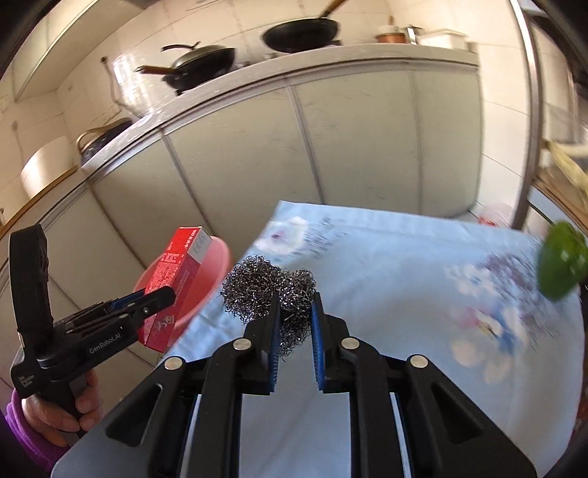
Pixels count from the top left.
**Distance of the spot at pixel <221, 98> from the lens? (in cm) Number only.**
50.7

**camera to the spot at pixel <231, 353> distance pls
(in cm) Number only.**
6.9

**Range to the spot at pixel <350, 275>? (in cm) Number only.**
26.8

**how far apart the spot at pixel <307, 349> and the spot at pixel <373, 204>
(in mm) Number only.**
681

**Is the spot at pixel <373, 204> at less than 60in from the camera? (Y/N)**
Y.

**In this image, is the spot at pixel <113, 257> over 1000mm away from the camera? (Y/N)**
N.

